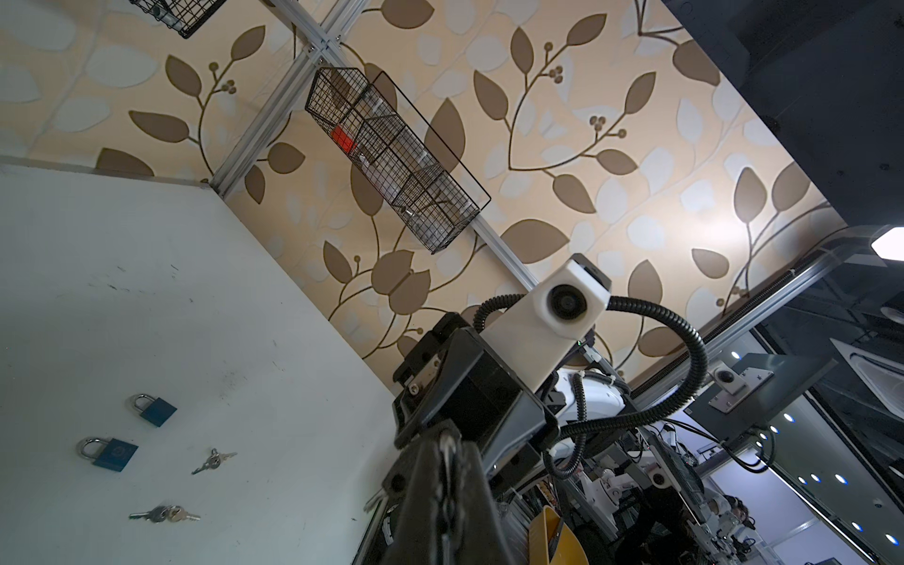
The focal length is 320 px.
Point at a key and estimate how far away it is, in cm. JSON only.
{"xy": [177, 514], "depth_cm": 33.0}
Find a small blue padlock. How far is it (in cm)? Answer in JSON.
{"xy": [158, 410], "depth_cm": 37.2}
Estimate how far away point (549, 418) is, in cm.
20.1
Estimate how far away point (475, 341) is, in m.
0.186
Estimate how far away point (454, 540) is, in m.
0.068
